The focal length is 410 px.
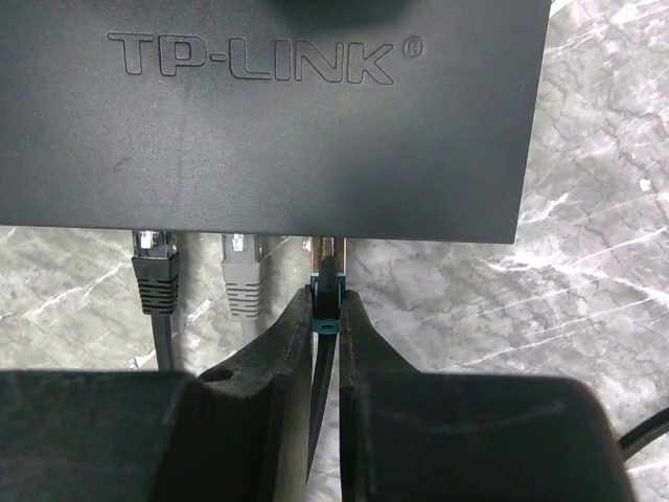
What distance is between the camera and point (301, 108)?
11.3 centimetres

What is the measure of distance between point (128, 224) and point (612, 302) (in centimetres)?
17.4

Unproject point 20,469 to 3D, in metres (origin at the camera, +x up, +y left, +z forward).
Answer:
(-0.016, 0.023, 0.030)

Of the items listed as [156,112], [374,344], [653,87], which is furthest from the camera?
[653,87]

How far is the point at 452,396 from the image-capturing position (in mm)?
33

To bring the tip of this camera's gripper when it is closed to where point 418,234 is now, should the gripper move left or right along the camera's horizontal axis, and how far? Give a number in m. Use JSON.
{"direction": "right", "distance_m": 0.028}

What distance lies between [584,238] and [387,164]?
86 mm

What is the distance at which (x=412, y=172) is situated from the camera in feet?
0.387

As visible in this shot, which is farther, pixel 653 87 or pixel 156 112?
pixel 653 87

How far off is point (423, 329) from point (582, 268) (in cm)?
6.4

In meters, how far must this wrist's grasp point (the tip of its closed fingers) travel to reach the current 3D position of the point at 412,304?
0.033

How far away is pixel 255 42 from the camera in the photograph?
0.109m

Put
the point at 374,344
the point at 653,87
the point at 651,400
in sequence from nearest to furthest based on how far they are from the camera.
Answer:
the point at 374,344 < the point at 653,87 < the point at 651,400

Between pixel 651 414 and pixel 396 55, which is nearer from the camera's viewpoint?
pixel 396 55

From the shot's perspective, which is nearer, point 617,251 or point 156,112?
point 156,112

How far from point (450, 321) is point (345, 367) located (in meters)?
0.090

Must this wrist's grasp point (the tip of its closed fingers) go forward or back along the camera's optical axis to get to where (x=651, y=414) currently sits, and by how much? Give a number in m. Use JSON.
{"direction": "forward", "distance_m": 0.022}

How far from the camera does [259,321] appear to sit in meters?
0.159

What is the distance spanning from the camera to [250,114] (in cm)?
11.3

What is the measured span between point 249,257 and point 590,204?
0.122 metres

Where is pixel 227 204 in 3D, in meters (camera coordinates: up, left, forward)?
(0.013, 0.034, 0.120)

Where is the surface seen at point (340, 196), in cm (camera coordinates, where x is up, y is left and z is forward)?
(1.5, 0.1, 12.0)

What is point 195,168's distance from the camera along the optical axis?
11.7cm

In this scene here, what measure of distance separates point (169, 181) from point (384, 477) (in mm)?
110

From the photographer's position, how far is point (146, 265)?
13.6 cm

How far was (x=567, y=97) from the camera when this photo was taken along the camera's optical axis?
0.137 m

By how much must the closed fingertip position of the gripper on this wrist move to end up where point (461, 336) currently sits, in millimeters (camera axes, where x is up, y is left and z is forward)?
(-16, -52, 12)
